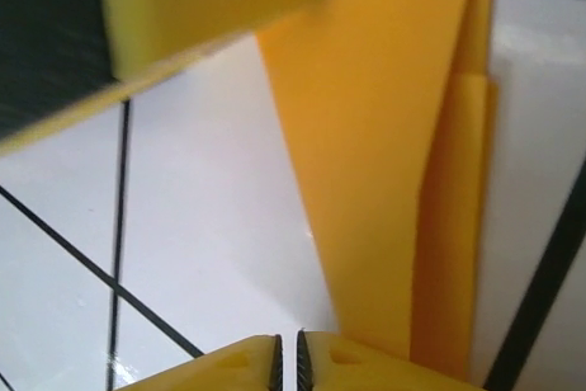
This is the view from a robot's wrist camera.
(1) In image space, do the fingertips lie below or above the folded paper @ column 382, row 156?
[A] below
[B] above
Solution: A
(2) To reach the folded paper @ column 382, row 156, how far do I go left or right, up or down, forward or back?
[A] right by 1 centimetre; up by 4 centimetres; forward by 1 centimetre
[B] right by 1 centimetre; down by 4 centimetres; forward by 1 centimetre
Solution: A
